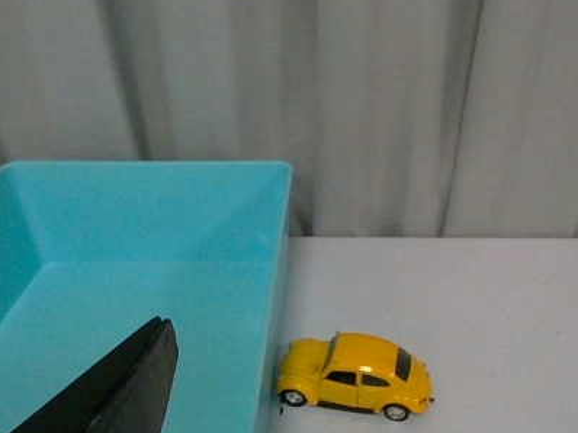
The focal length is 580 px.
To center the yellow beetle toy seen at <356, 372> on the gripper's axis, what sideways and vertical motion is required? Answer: Left: 0.002 m, then down: 0.218 m.
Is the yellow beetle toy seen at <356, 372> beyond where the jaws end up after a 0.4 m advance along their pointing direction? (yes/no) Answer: No.
